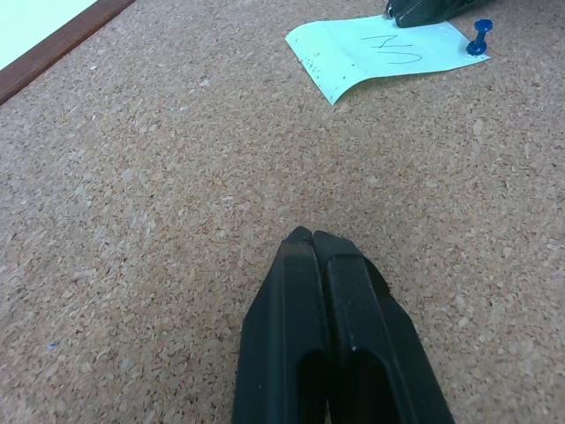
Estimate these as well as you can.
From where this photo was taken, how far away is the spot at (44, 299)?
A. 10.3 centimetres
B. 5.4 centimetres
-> A
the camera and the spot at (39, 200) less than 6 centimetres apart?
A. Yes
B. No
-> B
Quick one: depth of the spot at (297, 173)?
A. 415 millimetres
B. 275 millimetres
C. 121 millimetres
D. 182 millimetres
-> C
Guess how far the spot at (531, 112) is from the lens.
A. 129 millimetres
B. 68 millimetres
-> A
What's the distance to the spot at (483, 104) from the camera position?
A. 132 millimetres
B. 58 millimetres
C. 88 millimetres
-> A
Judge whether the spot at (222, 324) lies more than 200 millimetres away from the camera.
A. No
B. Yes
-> A
